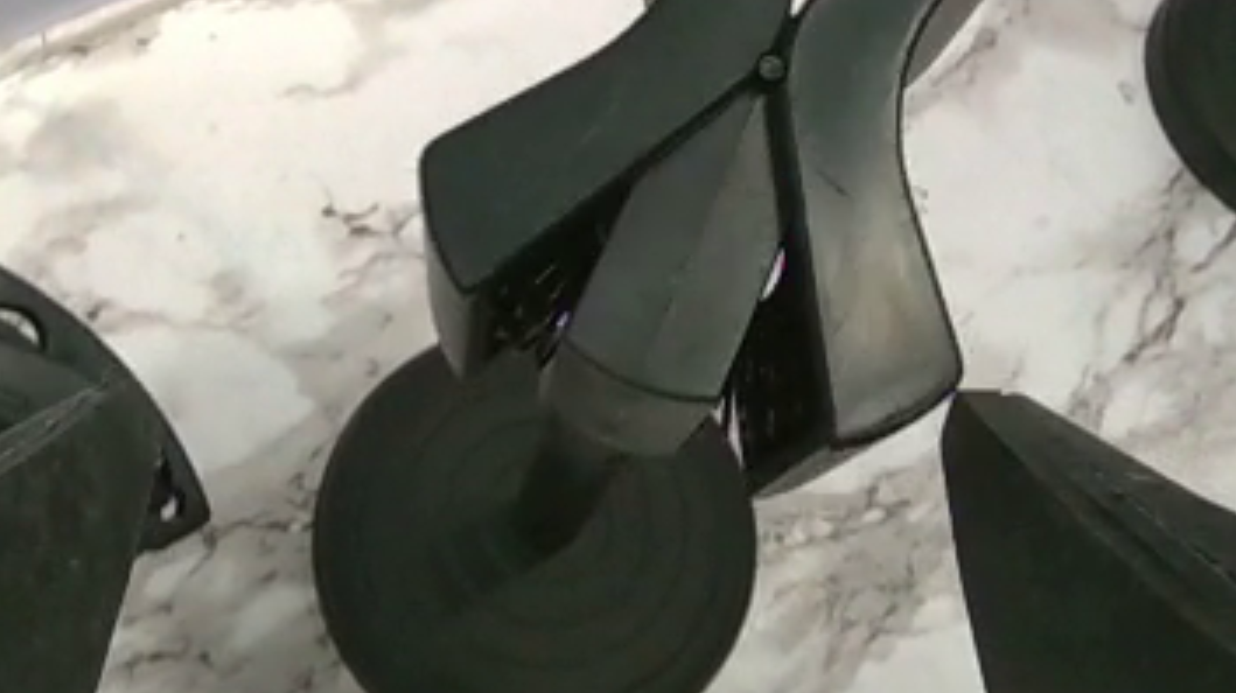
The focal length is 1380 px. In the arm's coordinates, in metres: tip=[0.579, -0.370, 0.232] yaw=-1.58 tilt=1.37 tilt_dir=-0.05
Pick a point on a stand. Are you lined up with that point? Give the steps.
Stand: pixel (681, 274)
Going straight down, the gripper lands at: (556, 430)
Gap right in the picture: about 0.008 m
Gap up in the picture: about 0.005 m
Picture right, in the arm's axes = (cos(yaw), sin(yaw)) = (cos(-1.58), sin(-1.58)) = (-0.009, -1.000)
Picture up, in the arm's axes = (-sin(yaw), cos(yaw)) = (1.000, -0.009)
Move = gap right * picture right + gap up * picture up = 0.008 * (-0.009, -1.000) + 0.005 * (1.000, -0.009) = (0.005, -0.008) m
Goal = tip + move = (0.579, -0.370) + (0.005, -0.008) = (0.584, -0.378) m
Length of the move = sqrt(0.005^2 + (-0.008)^2) = 0.009 m
Lined up (within 0.02 m)? 0.009 < 0.02, so yes
